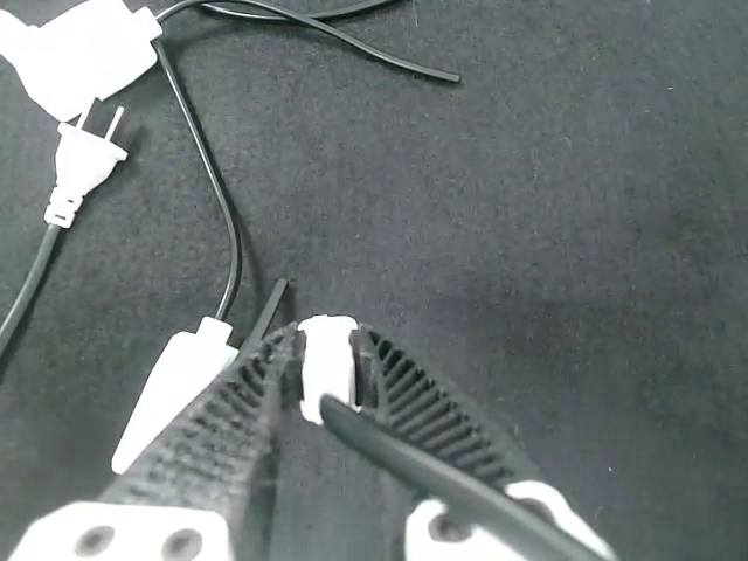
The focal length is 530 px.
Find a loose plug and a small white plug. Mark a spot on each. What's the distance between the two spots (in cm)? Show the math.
Loose plug: at (87, 159), depth: about 21.0 cm
Small white plug: at (326, 364), depth: about 12.1 cm
Gap in the image plane: about 12.0 cm
Depth gap = 21.0 - 12.1 = 8.9 cm
Distance = sqrt(gap in the image plane^2 + depth gap^2) = sqrt(12.0^2 + 8.9^2) = 14.9 cm
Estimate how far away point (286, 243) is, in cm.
20.9
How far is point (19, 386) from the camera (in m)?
0.20
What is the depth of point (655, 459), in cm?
18.8
